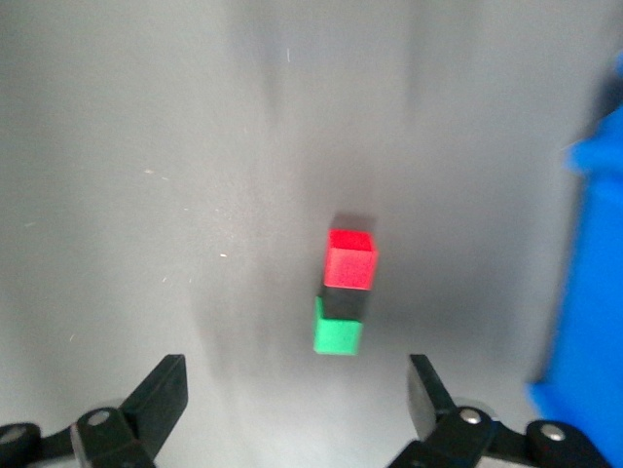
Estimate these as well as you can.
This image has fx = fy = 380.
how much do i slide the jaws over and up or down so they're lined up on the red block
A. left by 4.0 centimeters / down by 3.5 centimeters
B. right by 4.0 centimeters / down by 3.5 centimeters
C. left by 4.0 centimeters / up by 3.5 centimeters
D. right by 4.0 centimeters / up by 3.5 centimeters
D. right by 4.0 centimeters / up by 3.5 centimeters
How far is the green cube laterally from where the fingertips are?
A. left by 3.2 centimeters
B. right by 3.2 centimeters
B. right by 3.2 centimeters
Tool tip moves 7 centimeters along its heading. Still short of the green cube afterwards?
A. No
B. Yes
B. Yes
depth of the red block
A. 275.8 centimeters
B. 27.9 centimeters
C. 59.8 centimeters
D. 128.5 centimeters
B. 27.9 centimeters
